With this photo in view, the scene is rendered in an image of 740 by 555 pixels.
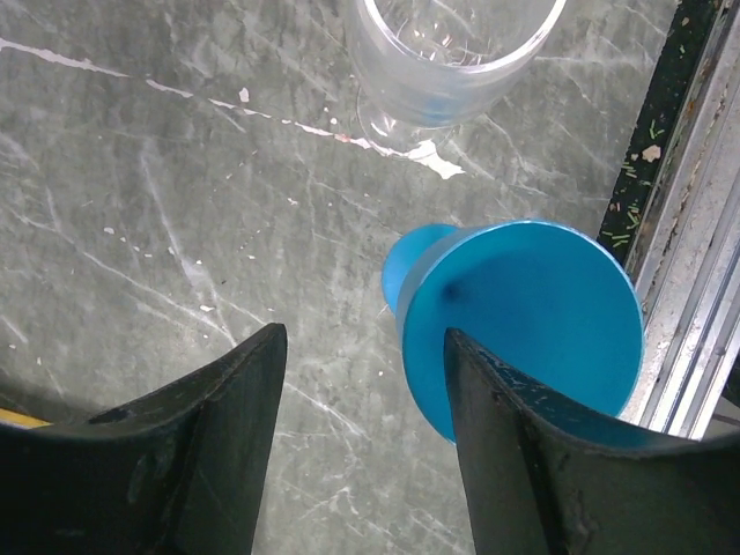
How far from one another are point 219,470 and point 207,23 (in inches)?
11.45

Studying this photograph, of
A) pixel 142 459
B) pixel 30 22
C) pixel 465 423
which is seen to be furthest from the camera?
pixel 30 22

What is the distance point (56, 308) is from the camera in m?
0.311

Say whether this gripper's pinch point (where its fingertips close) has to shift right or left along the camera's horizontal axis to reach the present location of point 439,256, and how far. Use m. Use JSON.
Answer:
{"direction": "right", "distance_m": 0.022}

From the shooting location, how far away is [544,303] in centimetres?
19.5

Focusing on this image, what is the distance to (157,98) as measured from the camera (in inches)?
11.47

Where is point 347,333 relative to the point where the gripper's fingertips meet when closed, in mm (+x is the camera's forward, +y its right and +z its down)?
(167, -16, 18)

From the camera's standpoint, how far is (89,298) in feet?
1.017

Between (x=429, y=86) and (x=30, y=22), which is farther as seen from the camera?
(x=30, y=22)

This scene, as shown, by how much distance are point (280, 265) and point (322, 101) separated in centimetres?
11.1

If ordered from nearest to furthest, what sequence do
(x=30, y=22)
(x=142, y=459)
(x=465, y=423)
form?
(x=142, y=459)
(x=465, y=423)
(x=30, y=22)

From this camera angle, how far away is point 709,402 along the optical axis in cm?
32.4

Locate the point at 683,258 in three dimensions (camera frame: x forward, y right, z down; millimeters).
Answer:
(309, 217, -15)

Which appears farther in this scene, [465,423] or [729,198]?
[729,198]

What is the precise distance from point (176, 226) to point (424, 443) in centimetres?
23.2

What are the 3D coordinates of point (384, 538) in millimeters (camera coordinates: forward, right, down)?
(341, 12, 195)

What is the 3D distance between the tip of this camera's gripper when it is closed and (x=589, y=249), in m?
0.078

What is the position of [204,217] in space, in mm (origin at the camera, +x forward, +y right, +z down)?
(303, -111, -42)

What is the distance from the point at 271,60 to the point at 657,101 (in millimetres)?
259

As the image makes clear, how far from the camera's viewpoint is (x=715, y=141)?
0.296 m

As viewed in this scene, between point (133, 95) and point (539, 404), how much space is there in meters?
0.311

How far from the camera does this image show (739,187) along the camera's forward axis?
0.299 meters

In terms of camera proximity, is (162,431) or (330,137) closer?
(162,431)

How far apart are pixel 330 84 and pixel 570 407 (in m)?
0.264

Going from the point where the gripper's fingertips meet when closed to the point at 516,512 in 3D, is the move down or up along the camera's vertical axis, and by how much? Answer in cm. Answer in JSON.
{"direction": "down", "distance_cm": 2.0}

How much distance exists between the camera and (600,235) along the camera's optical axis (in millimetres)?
315

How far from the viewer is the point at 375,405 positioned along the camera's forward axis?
0.325m
